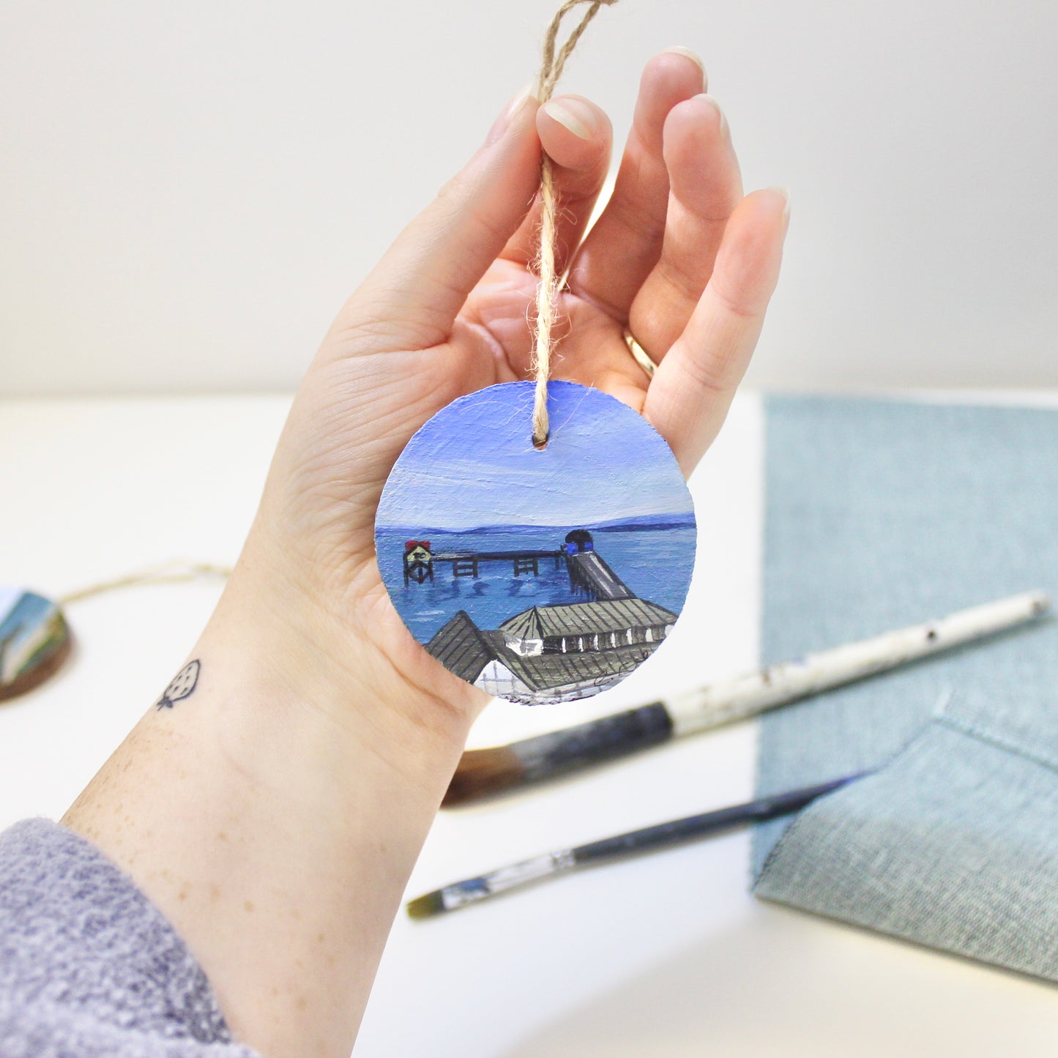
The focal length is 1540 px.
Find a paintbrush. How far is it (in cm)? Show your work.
Position in the image: (725, 701)
Edge pixels: (451, 786), (1048, 600)
Apparent size = √((1048 − 451)² + (786 − 600)²) = 625 px
Actual size ≈ 18.7 cm
Distance from the camera = focal length × actual size / apparent size = 1540 × 18.7 / 625 = 46.1 cm
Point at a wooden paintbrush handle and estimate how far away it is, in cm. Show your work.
Position in the image: (846, 665)
Edge pixels: (674, 718), (1048, 601)
Apparent size = √((1048 − 674)² + (718 − 601)²) = 392 px
Actual size ≈ 12.0 cm
Distance from the camera = focal length × actual size / apparent size = 1540 × 12.0 / 392 = 47.1 cm
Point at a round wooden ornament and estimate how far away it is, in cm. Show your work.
Position in the image: (537, 543)
Edge pixels: (409, 444), (663, 638)
Apparent size = √((663 − 409)² + (638 − 444)²) = 320 px
Actual size ≈ 7.3 cm
Distance from the camera = focal length × actual size / apparent size = 1540 × 7.3 / 320 = 35.1 cm
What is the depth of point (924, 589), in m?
0.52
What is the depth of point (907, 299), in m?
0.62
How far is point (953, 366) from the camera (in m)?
0.64
